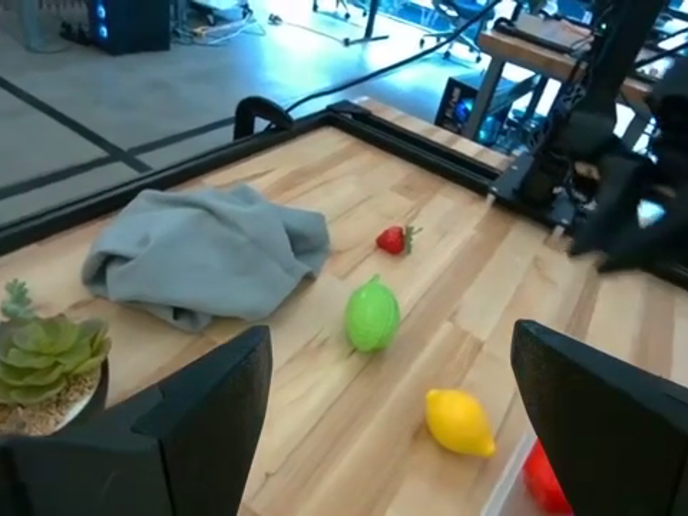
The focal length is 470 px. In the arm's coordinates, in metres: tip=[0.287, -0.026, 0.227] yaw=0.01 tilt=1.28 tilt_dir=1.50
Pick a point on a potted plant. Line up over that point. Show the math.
Potted plant: at (6, 377)
Spot straight below the gripper: below the picture
Error right in the picture ≈ -0.164 m
Error up in the picture ≈ 0.092 m
Picture right, in the arm's axes = (cos(yaw), sin(yaw)) = (cos(0.01), sin(0.01)) = (1.000, 0.010)
Picture up, in the arm's axes = (-sin(yaw), cos(yaw)) = (-0.010, 1.000)
Move = error right · picture right + error up · picture up = -0.164 · (1.000, 0.010) + 0.092 · (-0.010, 1.000) = (-0.165, 0.090) m
Target = tip + move = (0.287, -0.026) + (-0.165, 0.090) = (0.122, 0.064) m
Distance to move = √((-0.165)² + 0.090²) = 0.188 m
Lined up before moving (within 0.02 m)? 0.188 ≥ 0.02, so no
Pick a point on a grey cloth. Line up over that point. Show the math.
Grey cloth: at (204, 255)
Spot straight below the gripper: below the picture
Error right in the picture ≈ -0.091 m
Error up in the picture ≈ 0.254 m
Picture right, in the arm's axes = (cos(yaw), sin(yaw)) = (cos(0.01), sin(0.01)) = (1.000, 0.010)
Picture up, in the arm's axes = (-sin(yaw), cos(yaw)) = (-0.010, 1.000)
Move = error right · picture right + error up · picture up = -0.091 · (1.000, 0.010) + 0.254 · (-0.010, 1.000) = (-0.094, 0.253) m
Target = tip + move = (0.287, -0.026) + (-0.094, 0.253) = (0.193, 0.227) m
Distance to move = √((-0.094)² + 0.253²) = 0.270 m
Lined up before moving (within 0.02 m)? 0.270 ≥ 0.02, so no
